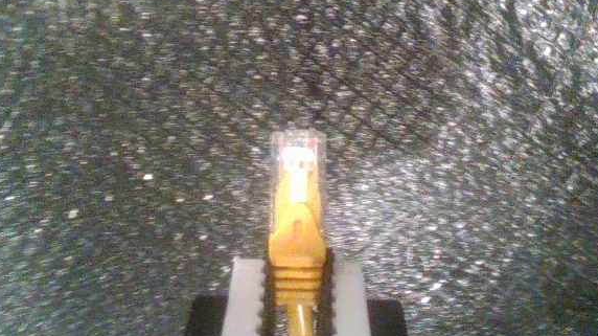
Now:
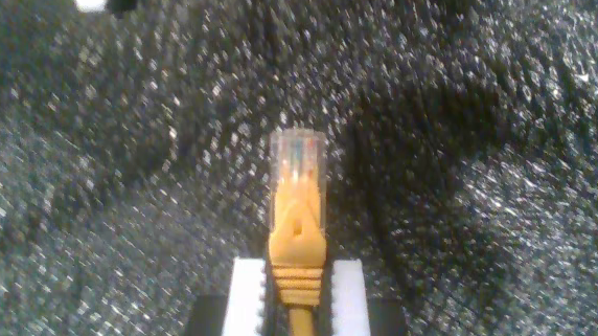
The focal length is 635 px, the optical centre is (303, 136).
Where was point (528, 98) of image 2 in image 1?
out of view
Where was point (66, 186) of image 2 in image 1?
out of view
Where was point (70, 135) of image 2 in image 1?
out of view
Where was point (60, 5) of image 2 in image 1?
out of view
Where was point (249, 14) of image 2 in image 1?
out of view
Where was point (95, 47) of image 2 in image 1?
out of view
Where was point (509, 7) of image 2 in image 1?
out of view
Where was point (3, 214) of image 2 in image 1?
out of view
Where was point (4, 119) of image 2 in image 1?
out of view
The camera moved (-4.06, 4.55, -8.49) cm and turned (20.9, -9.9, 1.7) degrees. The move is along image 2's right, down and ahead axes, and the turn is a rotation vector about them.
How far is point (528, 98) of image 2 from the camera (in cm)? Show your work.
Match in image 1: out of view, so can't triangulate
Estimated depth ≈ 34.2 cm
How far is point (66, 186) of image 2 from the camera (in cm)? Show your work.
Match in image 1: out of view, so can't triangulate
Estimated depth ≈ 39.4 cm
